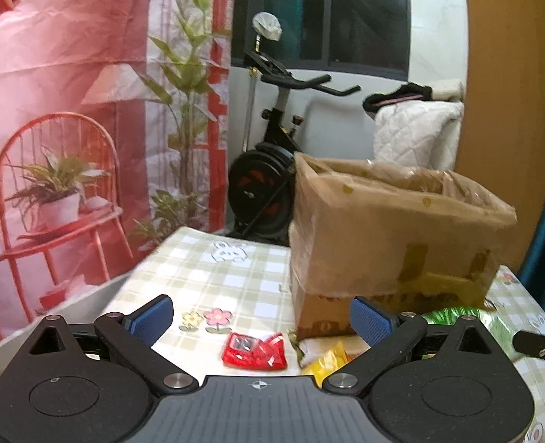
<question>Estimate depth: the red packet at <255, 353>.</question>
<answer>13.1 in</answer>
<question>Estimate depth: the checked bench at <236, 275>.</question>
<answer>19.5 in</answer>
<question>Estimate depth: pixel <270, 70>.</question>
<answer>44.2 in</answer>
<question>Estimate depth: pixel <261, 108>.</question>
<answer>62.6 in</answer>
